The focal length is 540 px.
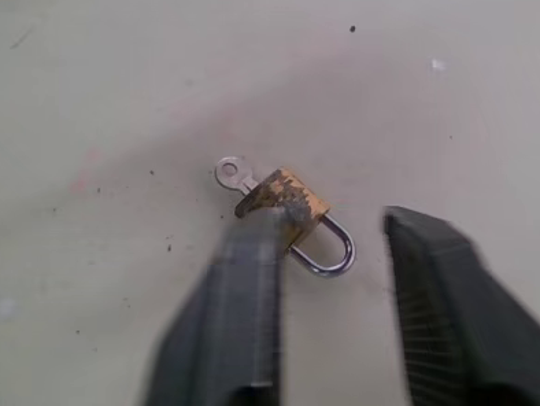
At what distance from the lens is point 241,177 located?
197mm

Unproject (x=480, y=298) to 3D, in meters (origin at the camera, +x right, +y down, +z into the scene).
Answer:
(0.027, 0.012, 0.068)

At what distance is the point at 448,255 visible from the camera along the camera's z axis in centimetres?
7.5

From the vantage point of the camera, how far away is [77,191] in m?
0.189

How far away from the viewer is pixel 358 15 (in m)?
0.246

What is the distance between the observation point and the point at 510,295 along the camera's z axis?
68mm

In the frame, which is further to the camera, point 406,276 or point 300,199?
point 300,199

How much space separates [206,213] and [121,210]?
1.14 inches

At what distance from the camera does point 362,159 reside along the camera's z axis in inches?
8.14

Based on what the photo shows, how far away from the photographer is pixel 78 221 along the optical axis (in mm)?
184

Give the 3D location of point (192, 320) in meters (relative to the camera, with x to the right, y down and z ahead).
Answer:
(-0.010, 0.015, 0.069)

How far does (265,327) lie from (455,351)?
0.023m

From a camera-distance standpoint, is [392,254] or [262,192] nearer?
[392,254]

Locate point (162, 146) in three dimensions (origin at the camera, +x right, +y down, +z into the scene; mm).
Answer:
(-39, -21, 200)

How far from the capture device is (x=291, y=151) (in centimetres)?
20.5

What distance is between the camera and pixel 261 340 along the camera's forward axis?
66 millimetres

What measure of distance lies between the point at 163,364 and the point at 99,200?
5.23 inches

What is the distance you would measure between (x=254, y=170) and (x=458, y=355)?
142 mm
